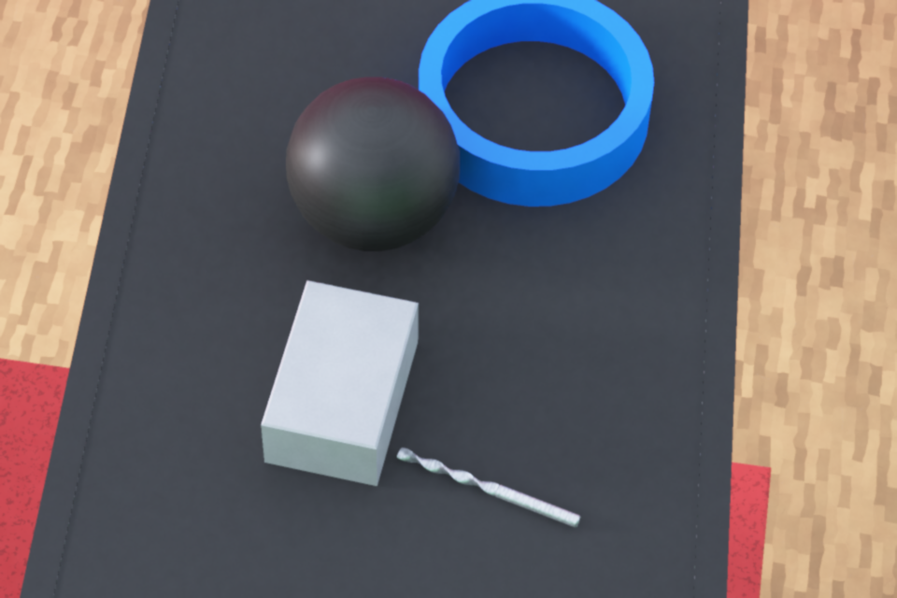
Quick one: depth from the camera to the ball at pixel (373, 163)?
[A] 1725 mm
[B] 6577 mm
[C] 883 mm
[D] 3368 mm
C
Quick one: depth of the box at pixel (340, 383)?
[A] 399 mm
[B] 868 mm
B
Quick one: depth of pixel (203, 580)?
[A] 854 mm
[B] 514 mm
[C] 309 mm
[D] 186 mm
A
